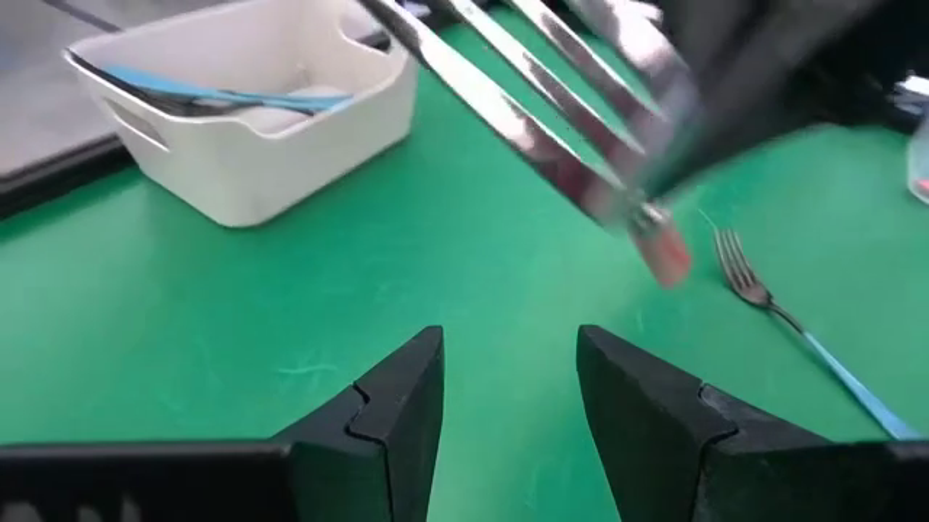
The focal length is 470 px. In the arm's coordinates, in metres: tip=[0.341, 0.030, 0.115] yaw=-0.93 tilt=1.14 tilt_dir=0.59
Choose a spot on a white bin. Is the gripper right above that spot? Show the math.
White bin: pixel (243, 161)
Going straight down, the gripper lands at: (466, 517)
Offset right in the image ≈ -0.133 m
Offset up in the image ≈ 0.169 m
Image right, in the arm's axes = (cos(yaw), sin(yaw)) = (cos(-0.93), sin(-0.93)) = (0.598, -0.802)
Image up, in the arm's axes = (-sin(yaw), cos(yaw)) = (0.802, 0.598)
Move = offset right × image right + offset up × image up = -0.133 × (0.598, -0.802) + 0.169 × (0.802, 0.598) = (0.056, 0.208) m
Goal = tip + move = (0.341, 0.030) + (0.056, 0.208) = (0.397, 0.238) m
Distance to move = √(0.056² + 0.208²) = 0.215 m
Lined up (within 0.02 m)? 0.215 ≥ 0.02, so no
